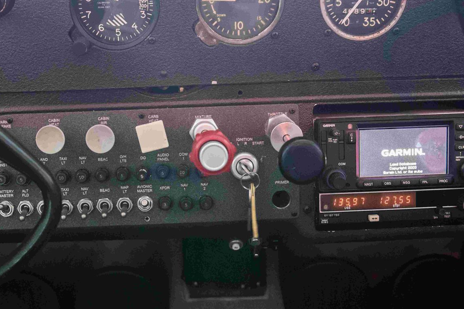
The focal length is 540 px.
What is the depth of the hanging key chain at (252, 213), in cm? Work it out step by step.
Edges: (249, 178), (257, 256)
Real span ≈ 7.0 cm
Span in the image = sqrt((257 - 249)^2 + (256 - 178)^2) = 78 px
Distance = focal length * real span / span in the image = 540 * 7.0 / 78 = 48.5 cm
